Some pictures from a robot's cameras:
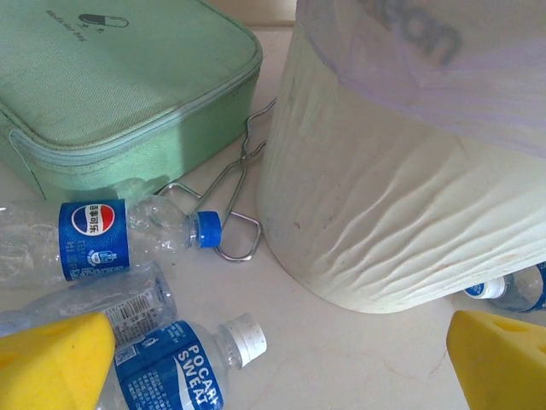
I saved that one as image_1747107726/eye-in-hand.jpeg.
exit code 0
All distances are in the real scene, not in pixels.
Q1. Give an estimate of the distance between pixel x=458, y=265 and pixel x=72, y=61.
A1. About 30.1 centimetres.

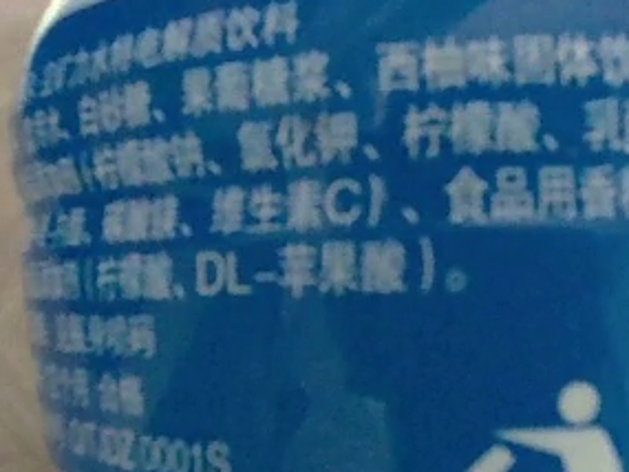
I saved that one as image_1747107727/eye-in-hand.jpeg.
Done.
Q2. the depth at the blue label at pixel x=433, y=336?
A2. Estimated at 5.0 centimetres.

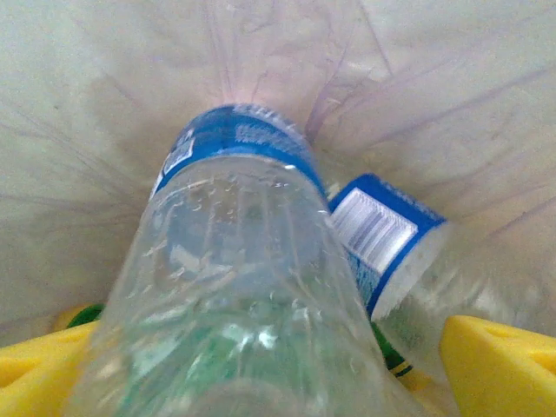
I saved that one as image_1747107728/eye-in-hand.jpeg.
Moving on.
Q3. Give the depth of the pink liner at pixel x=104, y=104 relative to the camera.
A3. 14.3 centimetres, roughly.

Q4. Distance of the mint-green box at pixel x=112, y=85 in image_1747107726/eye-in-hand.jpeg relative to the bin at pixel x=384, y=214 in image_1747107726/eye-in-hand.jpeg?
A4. About 21.6 centimetres, straight-line.

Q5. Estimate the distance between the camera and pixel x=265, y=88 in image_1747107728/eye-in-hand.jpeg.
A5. 16.0 centimetres.

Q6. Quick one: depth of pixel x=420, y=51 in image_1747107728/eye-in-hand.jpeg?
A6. The depth is 21.0 centimetres.

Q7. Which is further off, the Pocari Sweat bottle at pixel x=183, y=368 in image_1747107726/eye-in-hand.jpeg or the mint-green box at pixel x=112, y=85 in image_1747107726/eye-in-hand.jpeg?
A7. The mint-green box, by depth.

